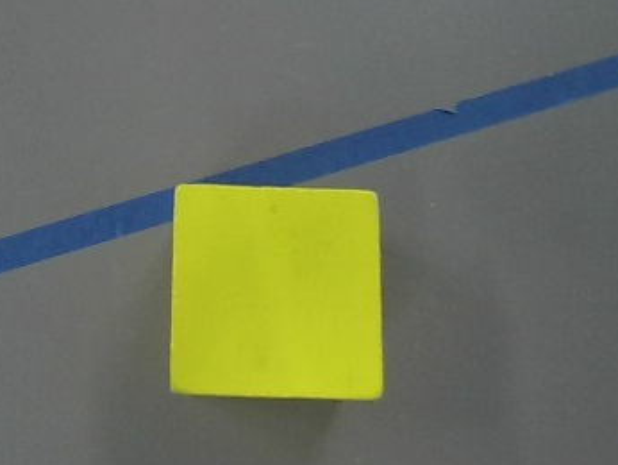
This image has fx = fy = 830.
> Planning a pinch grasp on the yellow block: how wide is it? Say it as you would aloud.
forty-eight millimetres
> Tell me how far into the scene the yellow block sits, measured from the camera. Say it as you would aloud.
one hundred ninety-five millimetres
